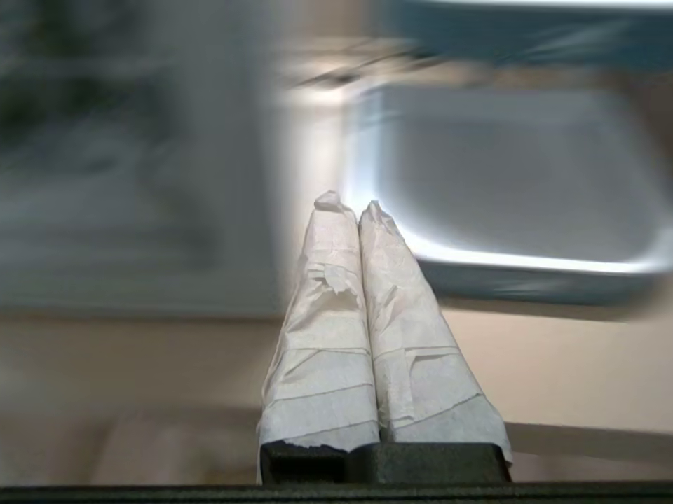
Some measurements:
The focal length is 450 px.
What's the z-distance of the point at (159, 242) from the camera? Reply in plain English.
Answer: The distance between the lens and the point at (159, 242) is 14.7 in.
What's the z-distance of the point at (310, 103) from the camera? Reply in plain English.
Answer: The distance between the lens and the point at (310, 103) is 27.5 in.
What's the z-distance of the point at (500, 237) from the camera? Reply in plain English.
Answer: The distance between the lens and the point at (500, 237) is 21.3 in.
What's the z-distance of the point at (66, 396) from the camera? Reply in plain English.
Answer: The distance between the lens and the point at (66, 396) is 15.7 in.
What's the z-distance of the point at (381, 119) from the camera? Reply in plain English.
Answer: The distance between the lens and the point at (381, 119) is 26.7 in.
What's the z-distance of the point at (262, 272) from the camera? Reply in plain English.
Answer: The distance between the lens and the point at (262, 272) is 15.9 in.
